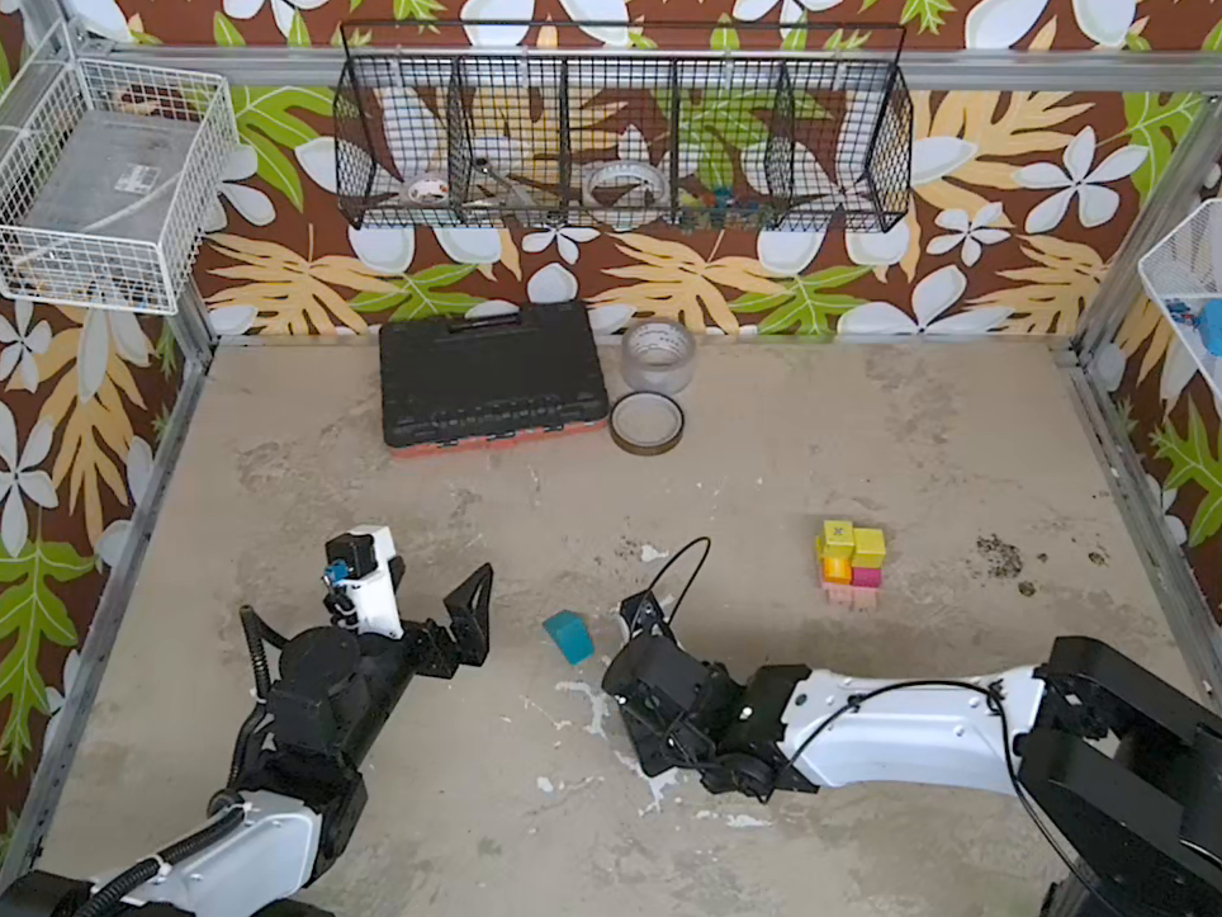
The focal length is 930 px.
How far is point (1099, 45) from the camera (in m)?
0.952
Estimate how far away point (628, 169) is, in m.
1.001
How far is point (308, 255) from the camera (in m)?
1.162
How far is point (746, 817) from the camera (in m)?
0.850
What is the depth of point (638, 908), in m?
0.809
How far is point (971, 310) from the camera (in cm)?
123.6
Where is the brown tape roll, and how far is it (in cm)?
(648, 422), 114.2 cm
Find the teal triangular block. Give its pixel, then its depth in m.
(572, 634), 0.960 m
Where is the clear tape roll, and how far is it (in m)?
(658, 354), 1.212 m
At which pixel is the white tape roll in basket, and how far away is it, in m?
(620, 183), 1.008 m
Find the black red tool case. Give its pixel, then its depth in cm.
(467, 381), 113.0 cm
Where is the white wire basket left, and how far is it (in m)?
(93, 185), 0.866 m
